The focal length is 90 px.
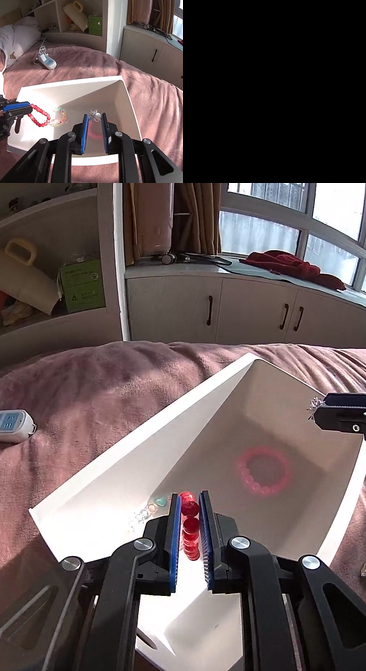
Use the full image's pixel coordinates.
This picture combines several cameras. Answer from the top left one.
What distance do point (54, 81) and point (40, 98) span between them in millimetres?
127

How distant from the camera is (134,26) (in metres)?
0.652

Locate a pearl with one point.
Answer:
[94,116]

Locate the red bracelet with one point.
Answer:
(41, 117)

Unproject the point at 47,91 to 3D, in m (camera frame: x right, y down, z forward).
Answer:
(-0.118, -0.001, 0.228)

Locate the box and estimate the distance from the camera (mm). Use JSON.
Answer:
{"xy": [72, 89], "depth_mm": 229}

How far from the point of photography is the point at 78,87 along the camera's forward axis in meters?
0.226

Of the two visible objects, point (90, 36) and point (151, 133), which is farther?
point (90, 36)

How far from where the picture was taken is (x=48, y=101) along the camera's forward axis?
10.46 inches

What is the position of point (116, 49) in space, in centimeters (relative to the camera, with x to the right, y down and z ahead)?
(19.7, -34.1, 67.9)

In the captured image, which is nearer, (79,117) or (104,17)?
(79,117)

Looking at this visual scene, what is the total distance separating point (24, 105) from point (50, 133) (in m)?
0.135

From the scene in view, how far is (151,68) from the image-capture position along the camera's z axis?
72.6 cm

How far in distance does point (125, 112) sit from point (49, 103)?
22.6 centimetres

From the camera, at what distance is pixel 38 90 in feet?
0.729

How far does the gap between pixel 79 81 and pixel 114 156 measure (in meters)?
0.173

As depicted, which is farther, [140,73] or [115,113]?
[140,73]

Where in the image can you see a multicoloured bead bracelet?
(60, 118)

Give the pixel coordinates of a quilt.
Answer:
[12,36]

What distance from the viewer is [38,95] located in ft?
0.777

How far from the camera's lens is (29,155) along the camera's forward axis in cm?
4.7

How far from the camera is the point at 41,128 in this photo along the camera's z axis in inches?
9.68
